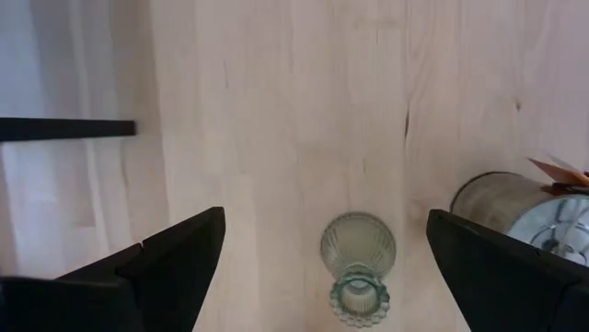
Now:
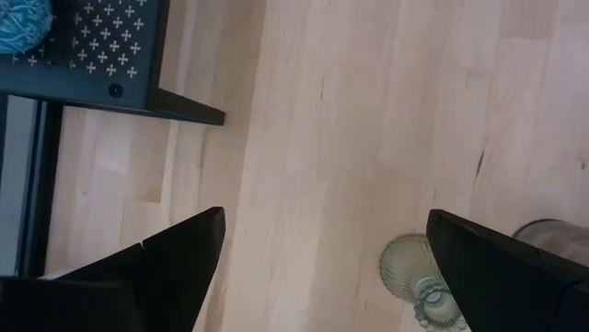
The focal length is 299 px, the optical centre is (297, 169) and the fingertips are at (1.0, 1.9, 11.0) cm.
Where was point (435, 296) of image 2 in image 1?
[357, 284]
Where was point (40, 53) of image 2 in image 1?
out of view
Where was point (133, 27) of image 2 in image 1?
out of view
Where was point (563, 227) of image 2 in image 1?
[501, 181]
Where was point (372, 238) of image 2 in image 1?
[308, 226]
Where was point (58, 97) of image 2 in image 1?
out of view
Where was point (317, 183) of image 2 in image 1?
[241, 179]
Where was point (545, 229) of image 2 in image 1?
[481, 186]
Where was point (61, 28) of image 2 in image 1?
out of view
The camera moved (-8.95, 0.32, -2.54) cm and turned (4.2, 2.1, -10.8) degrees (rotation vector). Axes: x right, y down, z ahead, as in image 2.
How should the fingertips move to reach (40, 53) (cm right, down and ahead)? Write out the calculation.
Match in image 1: out of view, so can't triangulate
Estimated depth ~ 20.9 cm
Right of the camera ~ -18.2 cm
Down from the camera ~ -8.1 cm
Offset = (right, down, depth) - fingertips = (-18.2, -8.1, 20.9) - (1.0, 1.9, 11.0) = (-19.2, -10.0, 9.9) cm
Would the fingertips close on that exact spot? no
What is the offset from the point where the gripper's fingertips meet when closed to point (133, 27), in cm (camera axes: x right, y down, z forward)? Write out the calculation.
Match in image 1: out of view, so can't triangulate
Estimated depth ~ 19.8 cm
Right of the camera ~ -11.0 cm
Down from the camera ~ -9.5 cm
Offset = (right, down, depth) - fingertips = (-11.0, -9.5, 19.8) - (1.0, 1.9, 11.0) = (-12.0, -11.4, 8.8) cm
Would the fingertips close on that exact spot? no
